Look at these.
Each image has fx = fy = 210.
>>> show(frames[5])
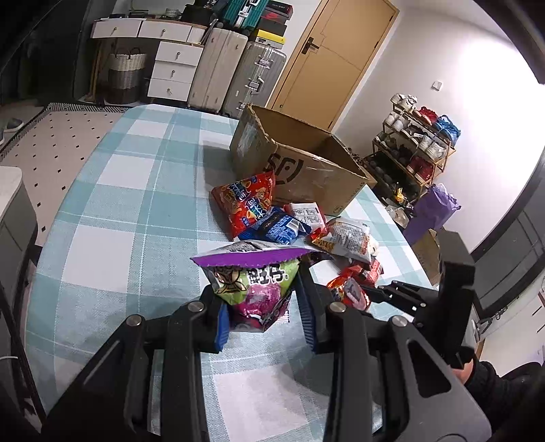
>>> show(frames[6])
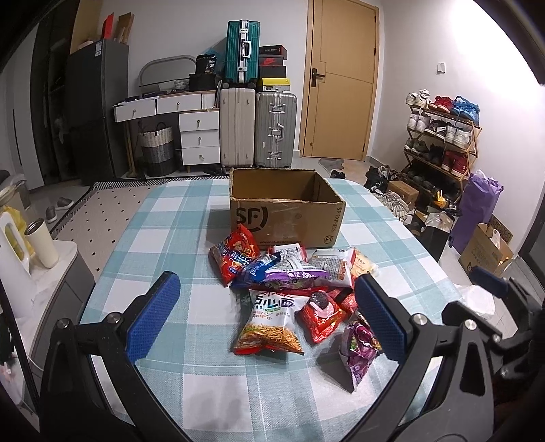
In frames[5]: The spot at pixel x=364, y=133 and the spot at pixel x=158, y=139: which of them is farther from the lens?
The spot at pixel x=364, y=133, I'd say.
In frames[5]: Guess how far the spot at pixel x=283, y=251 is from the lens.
Somewhere near 107 mm.
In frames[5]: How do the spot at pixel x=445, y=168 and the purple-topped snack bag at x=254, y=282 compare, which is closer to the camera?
It's the purple-topped snack bag at x=254, y=282.
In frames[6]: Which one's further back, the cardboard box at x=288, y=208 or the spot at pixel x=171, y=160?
The spot at pixel x=171, y=160, it's more distant.
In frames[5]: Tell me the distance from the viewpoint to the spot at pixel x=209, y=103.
It's about 1784 mm away.
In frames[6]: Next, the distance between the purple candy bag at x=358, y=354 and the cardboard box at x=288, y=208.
Somewhere around 285 mm.
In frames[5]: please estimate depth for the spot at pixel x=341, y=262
I'd estimate 369 mm.
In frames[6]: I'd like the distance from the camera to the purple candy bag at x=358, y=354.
About 211 mm from the camera.
